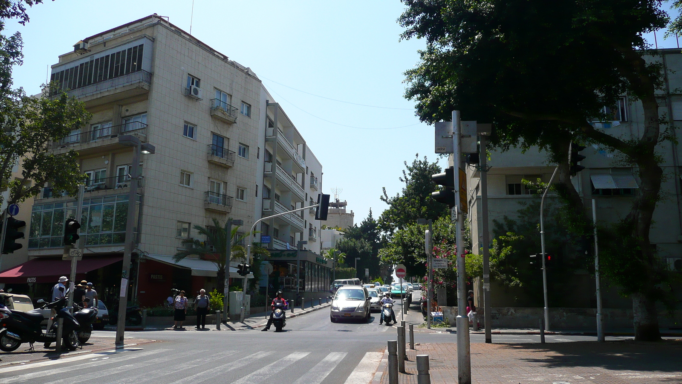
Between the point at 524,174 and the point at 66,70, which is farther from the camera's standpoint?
the point at 66,70

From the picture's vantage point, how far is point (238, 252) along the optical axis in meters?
30.8

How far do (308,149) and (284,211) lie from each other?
1642 cm

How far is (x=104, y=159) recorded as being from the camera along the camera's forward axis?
105ft

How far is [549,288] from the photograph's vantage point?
23.4 meters

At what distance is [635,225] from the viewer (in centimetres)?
1424

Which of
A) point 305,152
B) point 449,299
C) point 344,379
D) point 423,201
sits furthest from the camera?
point 305,152

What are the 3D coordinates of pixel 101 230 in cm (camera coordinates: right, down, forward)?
(-1429, 230, 2956)

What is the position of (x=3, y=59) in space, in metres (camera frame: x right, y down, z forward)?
(-14.01, -5.51, 20.56)

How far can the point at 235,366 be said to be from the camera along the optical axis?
10289mm

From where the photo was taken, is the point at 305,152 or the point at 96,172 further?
the point at 305,152

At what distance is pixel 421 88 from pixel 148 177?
61.4 feet

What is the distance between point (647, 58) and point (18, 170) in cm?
4630

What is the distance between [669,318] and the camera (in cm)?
2194

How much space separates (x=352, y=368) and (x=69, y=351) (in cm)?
733

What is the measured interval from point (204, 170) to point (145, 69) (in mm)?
7450

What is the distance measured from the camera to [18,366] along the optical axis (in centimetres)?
996

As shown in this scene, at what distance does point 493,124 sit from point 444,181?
916 cm

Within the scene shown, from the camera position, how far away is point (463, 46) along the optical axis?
13.8m

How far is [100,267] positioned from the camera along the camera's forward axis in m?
27.0

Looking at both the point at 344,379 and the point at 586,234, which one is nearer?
the point at 344,379

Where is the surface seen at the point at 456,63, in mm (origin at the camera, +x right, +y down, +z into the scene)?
(3158, -3519, 13562)

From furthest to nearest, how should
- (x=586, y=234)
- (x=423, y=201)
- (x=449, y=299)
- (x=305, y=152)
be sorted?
(x=305, y=152), (x=423, y=201), (x=449, y=299), (x=586, y=234)
